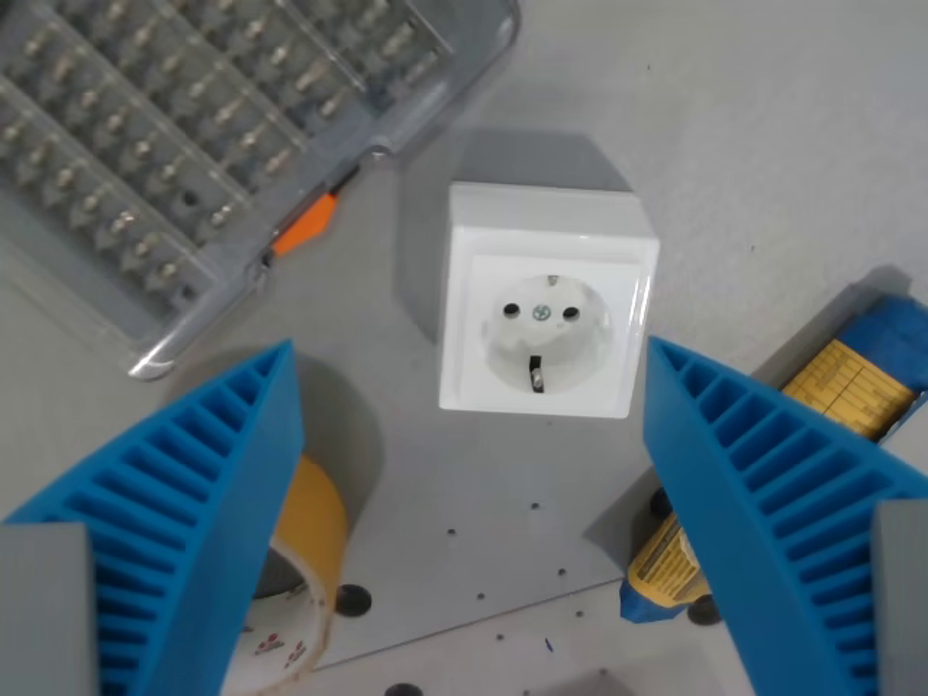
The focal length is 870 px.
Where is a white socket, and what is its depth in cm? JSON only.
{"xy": [548, 264], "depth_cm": 25.5}
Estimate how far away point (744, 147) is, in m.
0.290
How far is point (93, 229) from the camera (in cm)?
27.9
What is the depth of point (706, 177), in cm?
29.4
